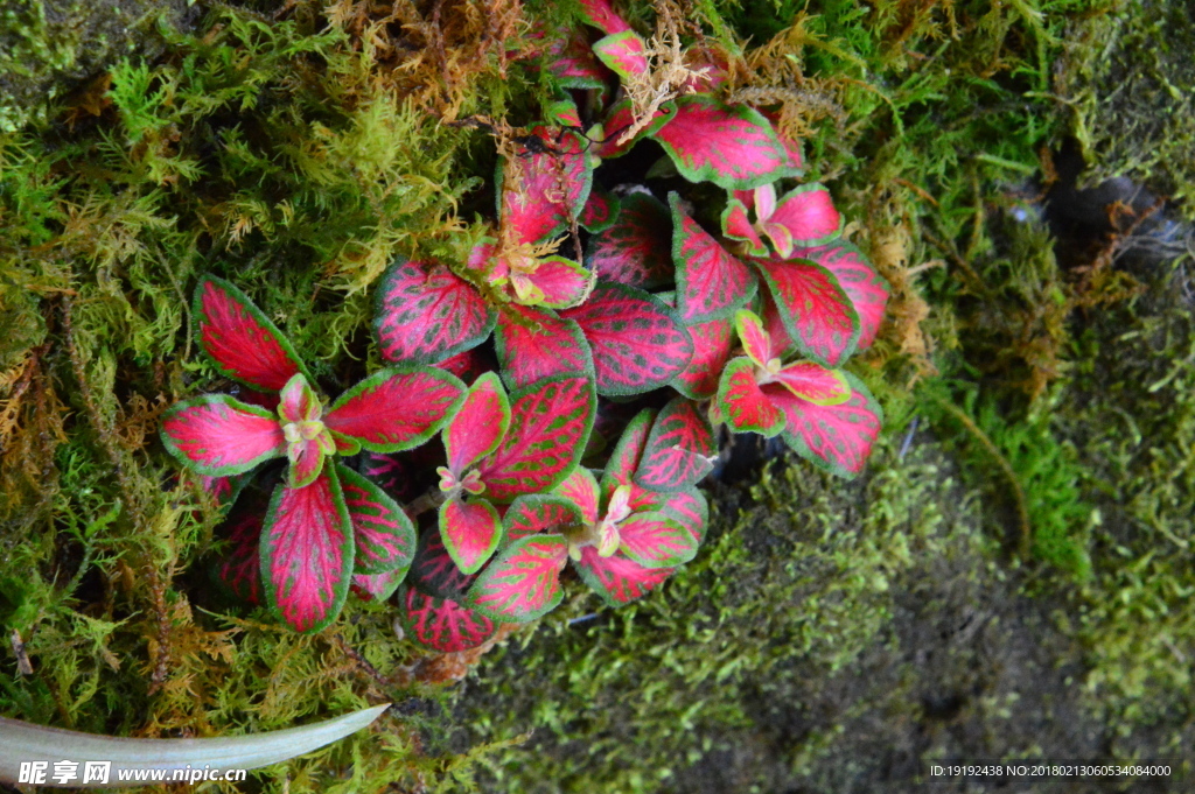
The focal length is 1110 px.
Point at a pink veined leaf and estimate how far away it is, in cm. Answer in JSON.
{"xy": [307, 553], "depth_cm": 25.6}
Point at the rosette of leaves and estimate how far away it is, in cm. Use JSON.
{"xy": [312, 443], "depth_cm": 25.9}
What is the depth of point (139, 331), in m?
0.259
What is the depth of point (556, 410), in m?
0.266
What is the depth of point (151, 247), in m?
0.262
